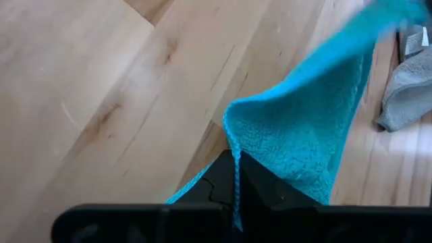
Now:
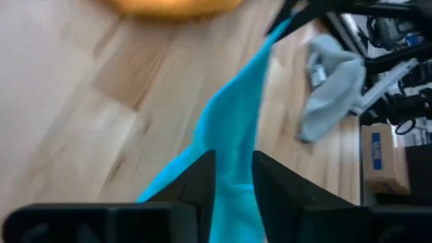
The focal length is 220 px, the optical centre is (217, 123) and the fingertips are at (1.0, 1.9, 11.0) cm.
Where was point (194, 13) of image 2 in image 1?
out of view
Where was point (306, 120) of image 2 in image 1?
[390, 100]
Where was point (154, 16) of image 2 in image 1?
out of view
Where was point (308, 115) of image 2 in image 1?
[396, 93]
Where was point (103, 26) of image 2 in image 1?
out of view
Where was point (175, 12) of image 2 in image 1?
out of view
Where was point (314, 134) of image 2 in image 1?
[400, 120]
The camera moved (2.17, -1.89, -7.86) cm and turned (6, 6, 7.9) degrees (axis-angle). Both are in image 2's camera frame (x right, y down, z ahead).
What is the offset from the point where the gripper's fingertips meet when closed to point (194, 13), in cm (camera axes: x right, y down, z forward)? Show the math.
Match in image 1: out of view, so can't triangulate
Estimated depth ≈ 21.9 cm
Right of the camera = (x - centre x) · depth / focal length = (194 - 217) · 21.9 / 220 = -2.3 cm
Down from the camera = (y - centre y) · depth / focal length = (13 - 123) · 21.9 / 220 = -10.9 cm
Offset = (right, down, depth) - fingertips = (-2.3, -10.9, 21.9) - (1.0, 1.9, 11.0) = (-3.3, -12.8, 10.9) cm
Between the fingers? no
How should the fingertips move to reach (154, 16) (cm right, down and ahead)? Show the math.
Match in image 1: out of view, so can't triangulate
Estimated depth ≈ 19.4 cm
Right of the camera = (x - centre x) · depth / focal length = (154 - 217) · 19.4 / 220 = -5.6 cm
Down from the camera = (y - centre y) · depth / focal length = (16 - 123) · 19.4 / 220 = -9.4 cm
Offset = (right, down, depth) - fingertips = (-5.6, -9.4, 19.4) - (1.0, 1.9, 11.0) = (-6.6, -11.3, 8.4) cm
Between the fingers? no
